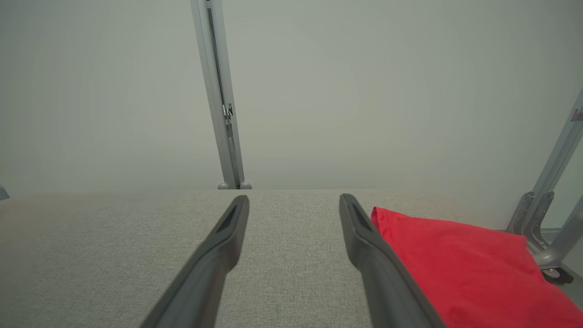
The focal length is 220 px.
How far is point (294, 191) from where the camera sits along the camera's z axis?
48.0cm

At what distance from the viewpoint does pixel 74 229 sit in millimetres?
354

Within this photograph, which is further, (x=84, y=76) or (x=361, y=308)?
(x=84, y=76)

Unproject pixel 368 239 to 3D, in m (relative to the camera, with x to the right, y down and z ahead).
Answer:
(0.027, 0.020, 0.078)

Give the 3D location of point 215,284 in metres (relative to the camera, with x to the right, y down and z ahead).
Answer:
(-0.023, 0.031, 0.068)

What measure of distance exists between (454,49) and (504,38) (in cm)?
12.5

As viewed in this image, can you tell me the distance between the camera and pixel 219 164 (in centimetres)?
75.9

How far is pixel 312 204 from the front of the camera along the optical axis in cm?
42.0

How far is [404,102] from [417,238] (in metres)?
0.499

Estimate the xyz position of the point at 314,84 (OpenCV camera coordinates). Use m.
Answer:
(0.067, -0.272, 0.628)

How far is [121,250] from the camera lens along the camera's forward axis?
0.307 m

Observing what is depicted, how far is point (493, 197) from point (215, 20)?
101.3 cm

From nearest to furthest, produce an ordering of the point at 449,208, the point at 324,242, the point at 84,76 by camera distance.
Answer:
the point at 324,242 < the point at 449,208 < the point at 84,76

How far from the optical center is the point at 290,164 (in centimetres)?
74.8

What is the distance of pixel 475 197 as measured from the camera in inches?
29.13

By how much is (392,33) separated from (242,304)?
2.202 ft

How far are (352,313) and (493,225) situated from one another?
0.866 metres

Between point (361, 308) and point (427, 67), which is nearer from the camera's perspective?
point (361, 308)

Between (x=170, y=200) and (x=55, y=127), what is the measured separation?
2.150 feet

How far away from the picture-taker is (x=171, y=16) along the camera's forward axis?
0.568 metres

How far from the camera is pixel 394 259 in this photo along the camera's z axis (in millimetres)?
70

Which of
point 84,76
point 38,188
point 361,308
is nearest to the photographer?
point 361,308

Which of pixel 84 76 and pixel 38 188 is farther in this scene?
pixel 38 188
